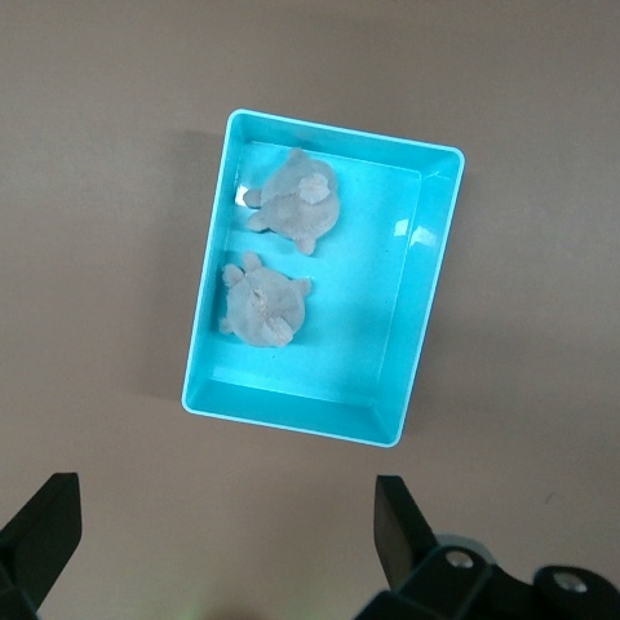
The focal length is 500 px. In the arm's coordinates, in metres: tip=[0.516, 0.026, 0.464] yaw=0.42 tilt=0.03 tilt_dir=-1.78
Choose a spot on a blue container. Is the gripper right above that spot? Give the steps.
Blue container: pixel (419, 291)
Spot straight below the gripper: (256, 331)
Offset right in the picture ≈ 0.181 m
Offset up in the picture ≈ 0.042 m
Picture right, in the arm's axes = (cos(yaw), sin(yaw)) = (cos(0.42), sin(0.42)) = (0.913, 0.408)
Picture up, in the arm's axes = (-sin(yaw), cos(yaw)) = (-0.408, 0.913)
Move = offset right × picture right + offset up × picture up = 0.181 × (0.913, 0.408) + 0.042 × (-0.408, 0.913) = (0.148, 0.112) m
Target = tip + move = (0.516, 0.026) + (0.148, 0.112) = (0.664, 0.138) m
Length of the move = √(0.148² + 0.112²) = 0.186 m
Lined up (within 0.02 m)? 0.186 ≥ 0.02, so no
